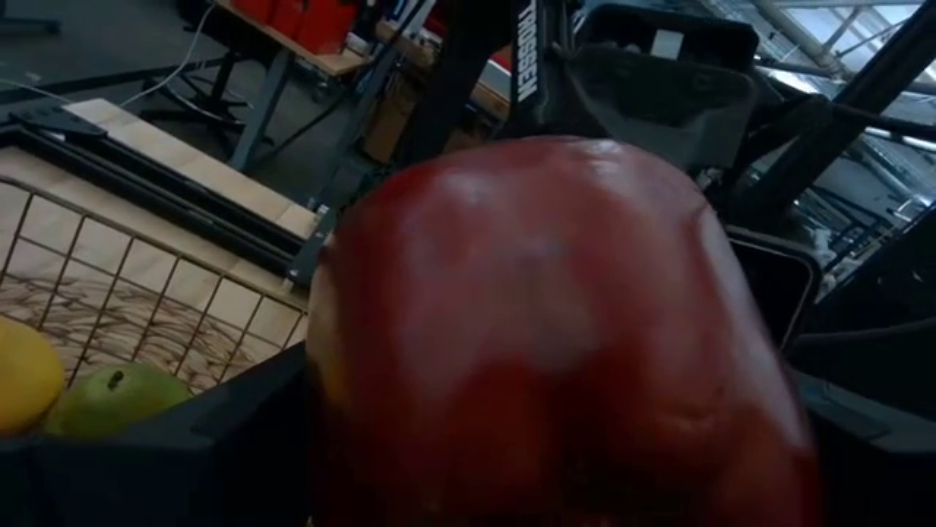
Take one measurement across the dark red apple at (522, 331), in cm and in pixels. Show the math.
True size: about 6.8 cm
Endpoints: (310, 331), (767, 332)
Apparent size = sqrt((767 - 310)^2 + (332 - 331)^2) = 457 px
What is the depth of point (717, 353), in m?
0.059
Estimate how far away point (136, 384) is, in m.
0.257
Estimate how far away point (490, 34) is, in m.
0.469
